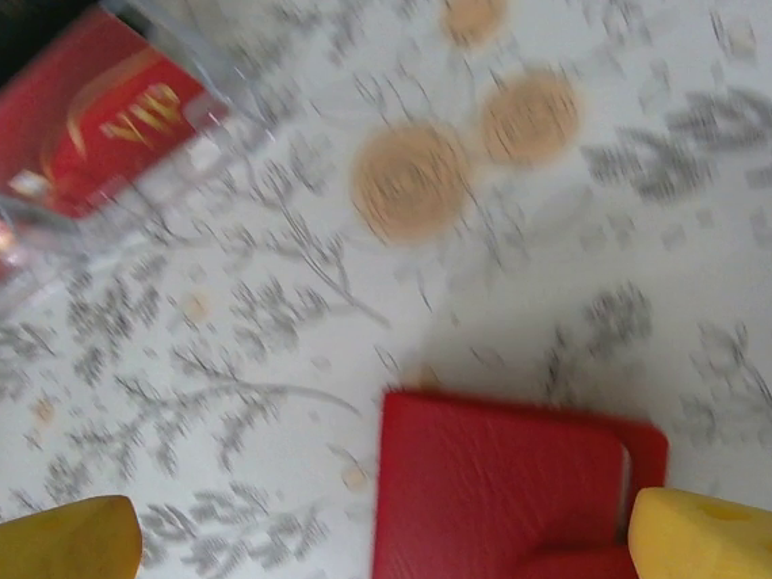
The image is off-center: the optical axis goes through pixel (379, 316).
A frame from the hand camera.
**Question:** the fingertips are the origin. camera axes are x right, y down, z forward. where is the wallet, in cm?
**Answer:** [3.5, 1.7, 5.7]

